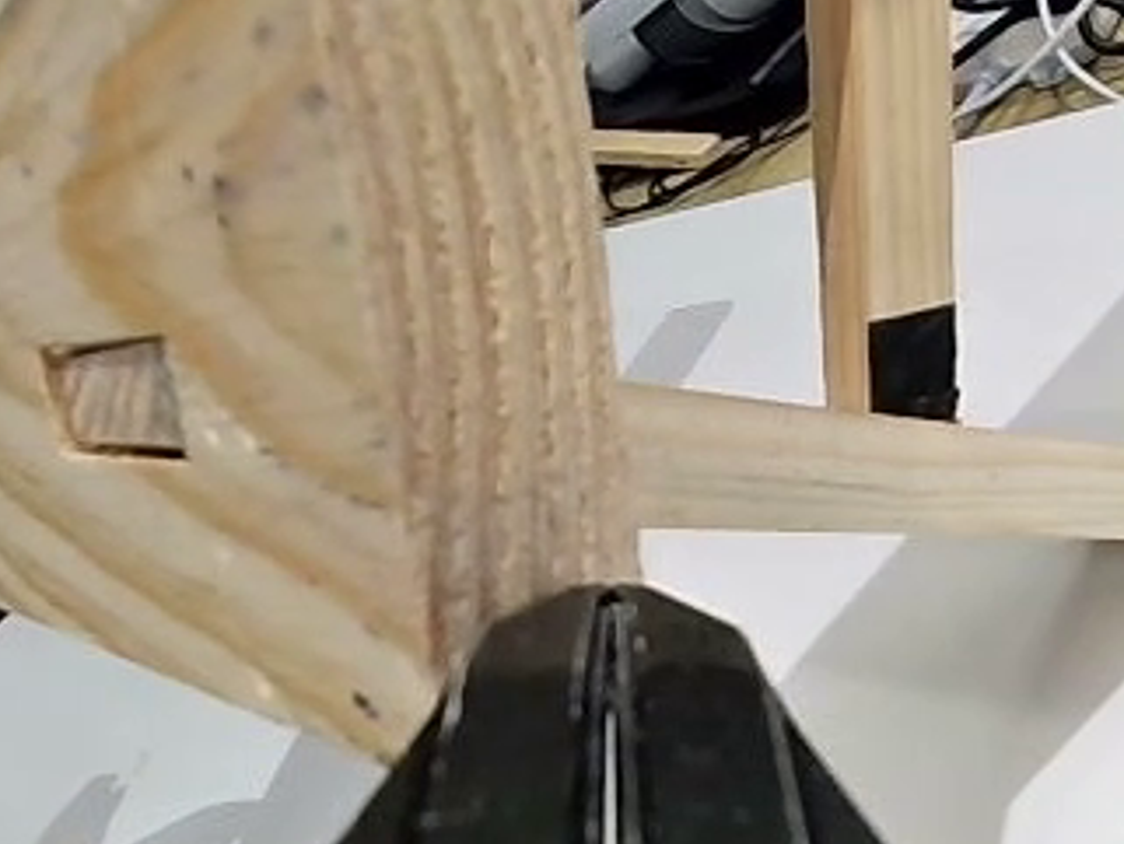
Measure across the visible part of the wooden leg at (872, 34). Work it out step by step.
Actual size ≈ 2.3 cm
Edge pixels: (811, 37), (947, 31)
Size in the image = √((947 − 811)² + (37 − 31)²) = 136 px
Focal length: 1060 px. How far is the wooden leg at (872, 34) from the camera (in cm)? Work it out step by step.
Depth = focal length × actual size / size in the image = 1060 × 2.3 / 136 = 17.9 cm
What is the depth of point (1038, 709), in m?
0.238
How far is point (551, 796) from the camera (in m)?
0.071
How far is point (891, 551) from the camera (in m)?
0.302
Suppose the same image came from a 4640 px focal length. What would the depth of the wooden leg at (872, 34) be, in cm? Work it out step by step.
Depth = focal length × actual size / size in the image = 4640 × 2.3 / 136 = 78.5 cm
